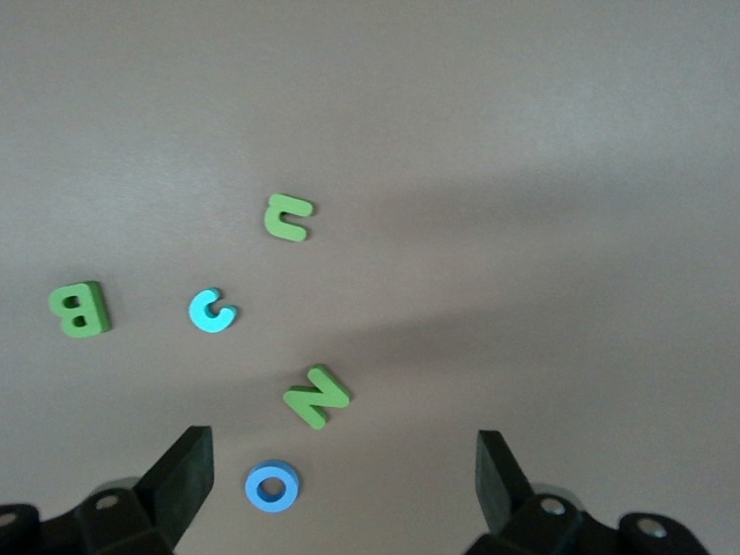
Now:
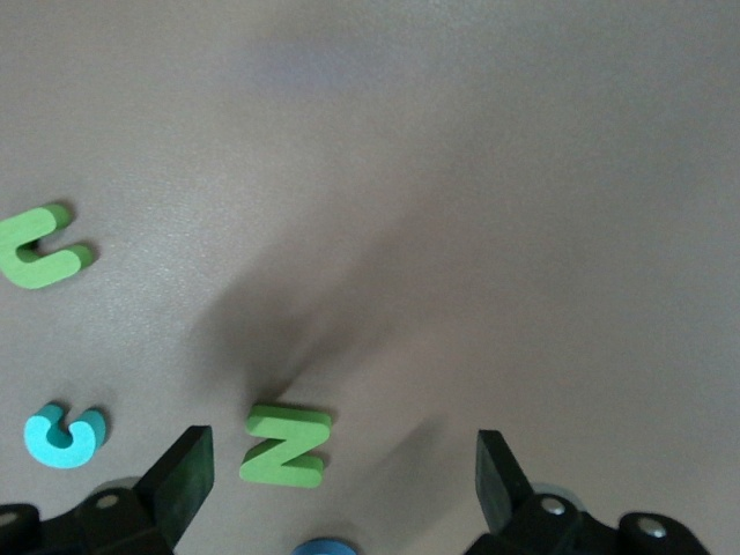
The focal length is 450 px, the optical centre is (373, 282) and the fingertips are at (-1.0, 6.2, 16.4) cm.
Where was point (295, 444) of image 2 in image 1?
[325, 398]
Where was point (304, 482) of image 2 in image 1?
[313, 423]
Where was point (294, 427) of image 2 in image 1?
[333, 388]
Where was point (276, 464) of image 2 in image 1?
[307, 402]
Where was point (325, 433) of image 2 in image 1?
[346, 402]
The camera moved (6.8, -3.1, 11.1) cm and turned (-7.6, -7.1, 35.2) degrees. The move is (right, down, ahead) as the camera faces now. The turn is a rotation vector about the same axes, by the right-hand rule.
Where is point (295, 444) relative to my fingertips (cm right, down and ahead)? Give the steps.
Same point in image 1: (325, 398)
Lens distortion: small
Corrected for the turn = (325, 398) rotated by (7.6, 7.1, -35.2) degrees = (434, 330)
Disparity in x = 434 − 295 = 139 px
Pixels from centre = 434 − 373 = 61 px
Depth = (focal length × move right − pixels from centre × move ahead) / disparity = (450 × 6.8 − 61 × 11.1) / 139 = (3060 − 677.1) / 139 = 2382.9 / 139 = 17.1 cm
Right of the camera = (x − centre x) × depth / focal length = (295 − 373) × 17.1 / 450 = -3.0 cm
Down from the camera = (y − centre y) × depth / focal length = (444 − 282) × 17.1 / 450 = 6.2 cm
From the fingertips = (right, down, depth) − fingertips = (-3.0, 6.2, 17.1) − (-1.0, 6.2, 16.4) = (-2.0, 0.0, 0.7) cm
Between the fingers? maybe
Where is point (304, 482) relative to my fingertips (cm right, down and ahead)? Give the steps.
Same point in image 1: (313, 423)
Lens distortion: small
Corrected for the turn = (313, 423) rotated by (7.6, 7.1, -35.2) degrees = (439, 355)
Disparity in x = 439 − 304 = 135 px
Pixels from centre = 439 − 373 = 66 px
Depth = (focal length × move right − pixels from centre × move ahead) / disparity = (450 × 6.8 − 66 × 11.1) / 135 = (3060 − 732.6) / 135 = 2327.4 / 135 = 17.2 cm
Right of the camera = (x − centre x) × depth / focal length = (304 − 373) × 17.2 / 450 = -2.6 cm
Down from the camera = (y − centre y) × depth / focal length = (482 − 282) × 17.2 / 450 = 7.6 cm
From the fingertips = (right, down, depth) − fingertips = (-2.6, 7.6, 17.2) − (-1.0, 6.2, 16.4) = (-1.6, 1.4, 0.8) cm
Between the fingers? maybe
